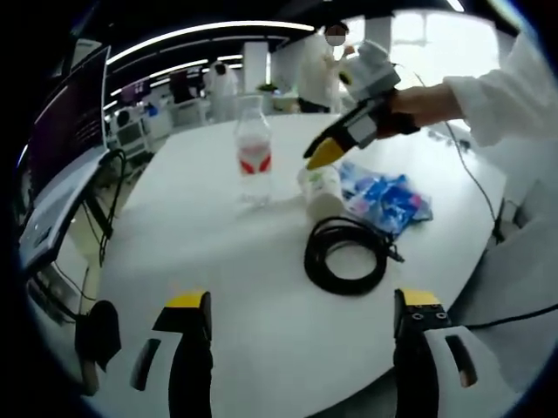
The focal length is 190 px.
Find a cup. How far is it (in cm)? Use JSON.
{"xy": [323, 191], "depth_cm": 24.9}
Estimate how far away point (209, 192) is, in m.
0.339
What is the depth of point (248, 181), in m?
0.271
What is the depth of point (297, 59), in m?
3.513
